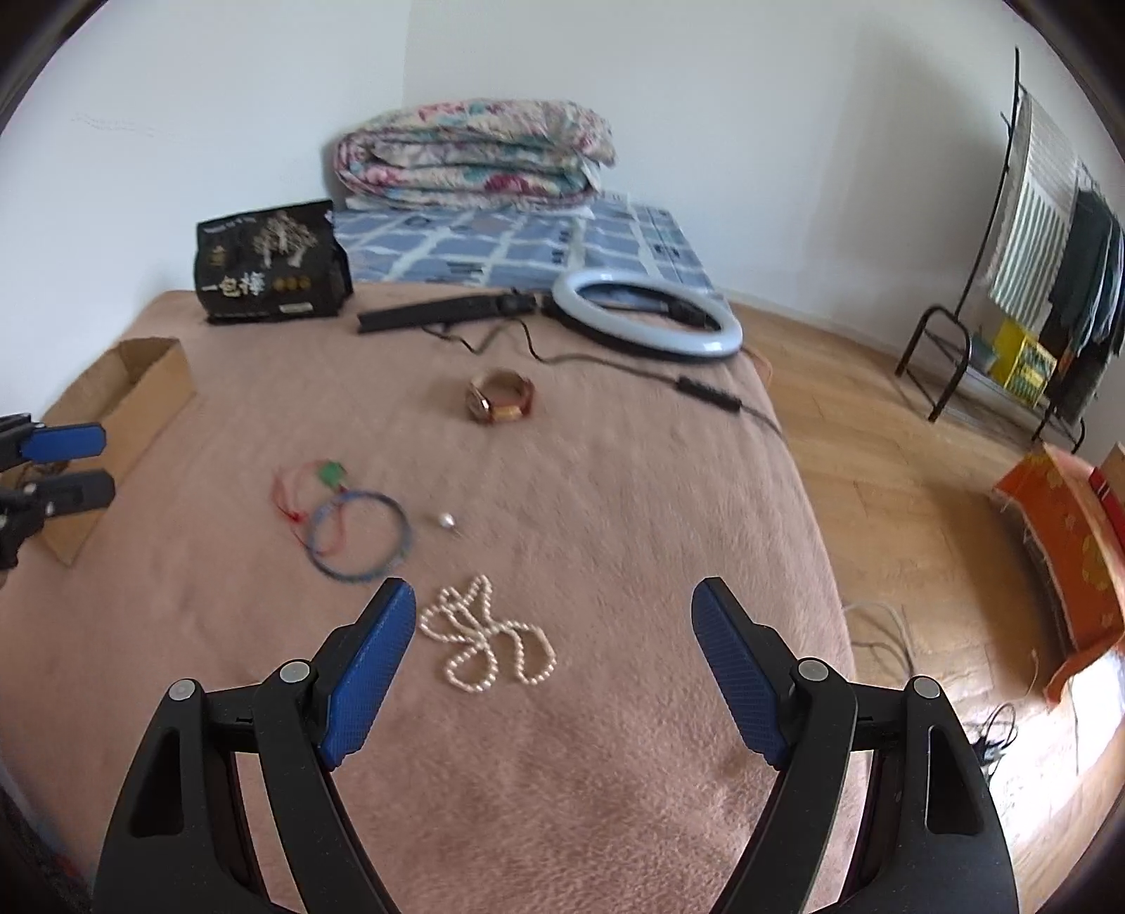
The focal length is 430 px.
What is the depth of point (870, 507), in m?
0.789
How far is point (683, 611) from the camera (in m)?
0.242
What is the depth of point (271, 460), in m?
0.293
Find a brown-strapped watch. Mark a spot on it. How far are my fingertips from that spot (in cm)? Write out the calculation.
Where the fingertips would meet: at (557, 587), depth ≈ 12.9 cm
Brown-strapped watch: at (498, 394), depth ≈ 36.9 cm
Ahead = object depth − fingertip depth = 36.9 − 12.9 = 24.0 cm
Right of the fingertips ≈ -4.9 cm
Down from the fingertips ≈ -10.0 cm
Distance = √(ahead² + right² + down²) = √(24.0² + (-4.9)² + (-10.0)²) = 26.5 cm
